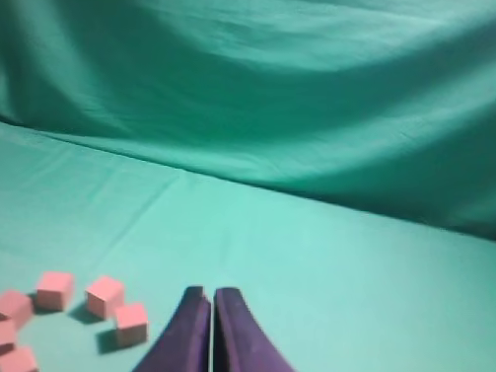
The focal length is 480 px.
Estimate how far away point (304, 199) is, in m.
0.753
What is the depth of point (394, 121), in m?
0.684
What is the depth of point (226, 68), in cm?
75.1
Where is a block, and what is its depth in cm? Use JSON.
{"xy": [17, 366], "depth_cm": 42.8}
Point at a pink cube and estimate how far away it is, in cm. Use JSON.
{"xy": [54, 292], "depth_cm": 51.8}
